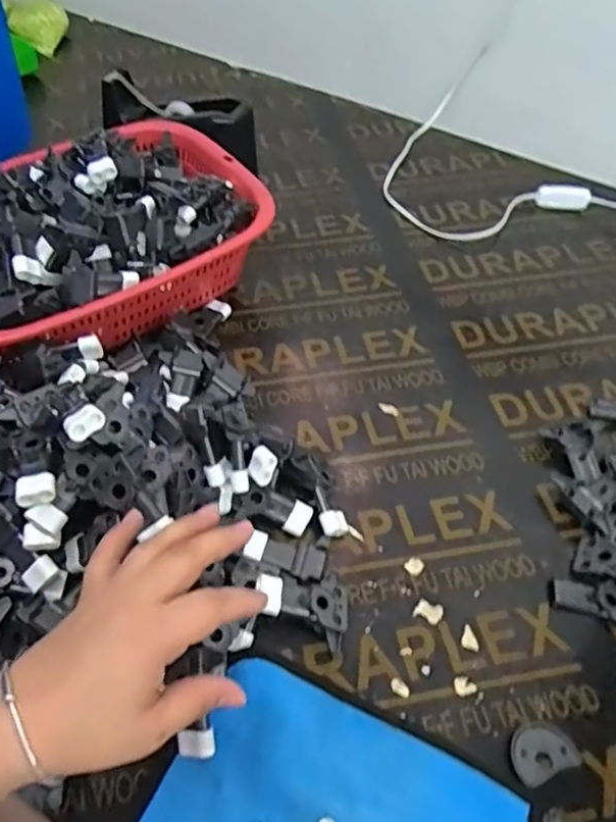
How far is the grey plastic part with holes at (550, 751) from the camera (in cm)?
41.4
